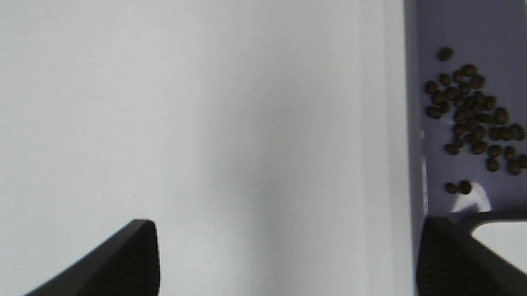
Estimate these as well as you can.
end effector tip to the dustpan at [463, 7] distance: 0.275 m
